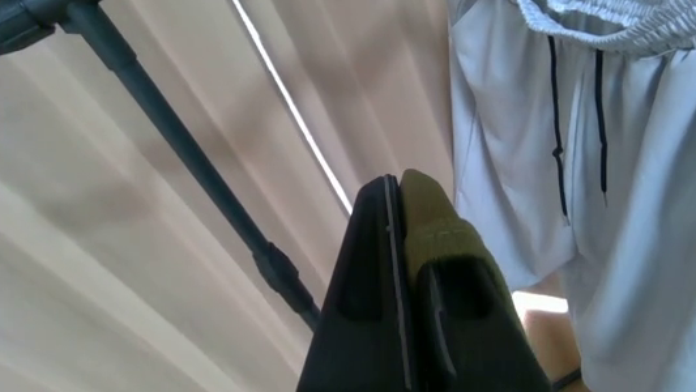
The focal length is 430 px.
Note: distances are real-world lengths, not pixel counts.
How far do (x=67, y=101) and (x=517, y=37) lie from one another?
1.613ft

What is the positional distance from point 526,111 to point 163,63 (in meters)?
0.418

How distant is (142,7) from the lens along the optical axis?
0.454 metres

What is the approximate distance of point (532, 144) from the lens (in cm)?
49.6

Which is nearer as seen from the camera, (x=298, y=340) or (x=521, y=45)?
(x=521, y=45)

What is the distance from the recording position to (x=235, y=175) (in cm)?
59.8

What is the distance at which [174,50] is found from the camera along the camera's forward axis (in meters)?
0.484

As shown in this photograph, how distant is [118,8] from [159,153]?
0.172 meters

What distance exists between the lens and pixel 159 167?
0.557 metres

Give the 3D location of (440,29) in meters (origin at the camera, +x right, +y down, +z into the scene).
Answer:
(0.127, -0.228, 0.578)

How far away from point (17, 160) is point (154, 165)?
0.142 m

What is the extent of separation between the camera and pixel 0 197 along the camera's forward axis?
1.688 feet

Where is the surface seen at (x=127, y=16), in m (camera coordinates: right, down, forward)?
(-0.232, -0.189, 0.456)

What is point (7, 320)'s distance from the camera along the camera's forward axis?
62.1cm

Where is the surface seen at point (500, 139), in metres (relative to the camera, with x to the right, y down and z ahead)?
(0.189, -0.071, 0.518)

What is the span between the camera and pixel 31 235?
0.554 meters

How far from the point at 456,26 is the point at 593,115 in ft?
0.567

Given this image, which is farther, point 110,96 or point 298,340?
point 298,340

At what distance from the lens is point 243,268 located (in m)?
0.691

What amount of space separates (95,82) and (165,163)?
121 millimetres
